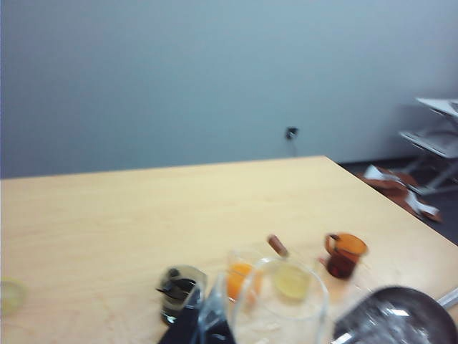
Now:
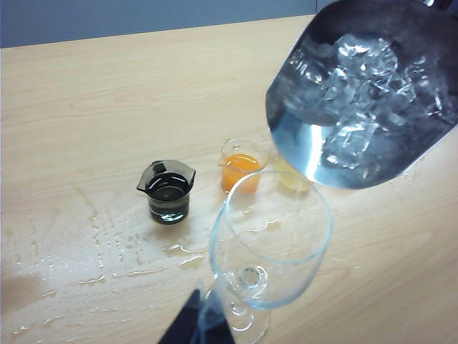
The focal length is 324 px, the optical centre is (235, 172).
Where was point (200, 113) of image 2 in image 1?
[205, 230]
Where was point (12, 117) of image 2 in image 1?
[44, 231]
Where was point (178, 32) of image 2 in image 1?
[187, 168]
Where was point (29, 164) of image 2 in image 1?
[55, 271]
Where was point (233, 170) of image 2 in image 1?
[238, 274]
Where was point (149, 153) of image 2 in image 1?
[161, 262]
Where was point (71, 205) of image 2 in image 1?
[90, 308]
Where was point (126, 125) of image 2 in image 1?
[142, 239]
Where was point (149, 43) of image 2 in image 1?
[163, 175]
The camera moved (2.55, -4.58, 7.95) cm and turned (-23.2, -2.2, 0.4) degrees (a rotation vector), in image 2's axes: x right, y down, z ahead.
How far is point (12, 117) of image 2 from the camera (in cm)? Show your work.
Same point in image 1: (44, 231)
Lens distortion: small
Corrected for the turn = (44, 231) rotated by (23.2, 2.2, -0.4) degrees = (59, 99)
Parallax in x = 59 - 12 = 47 px
Pixels from centre = 59 - 235 = -176 px
Depth = (focal length * move right - pixels from centre * move ahead) / parallax = (324 * 2.55 - (-176) * 7.95) / 47 = (826.2 - (-1399.2)) / 47 = 2225.4 / 47 = 47.3 cm
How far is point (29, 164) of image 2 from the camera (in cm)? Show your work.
Same point in image 1: (55, 271)
Lens distortion: small
Corrected for the turn = (55, 271) rotated by (23.2, 2.2, -0.4) degrees = (78, 137)
Parallax in x = 78 - 29 = 49 px
Pixels from centre = 78 - 235 = -157 px
Depth = (focal length * move right - pixels from centre * move ahead) / parallax = (324 * 2.55 - (-157) * 7.95) / 49 = (826.2 - (-1248.15)) / 49 = 2074.35 / 49 = 42.3 cm
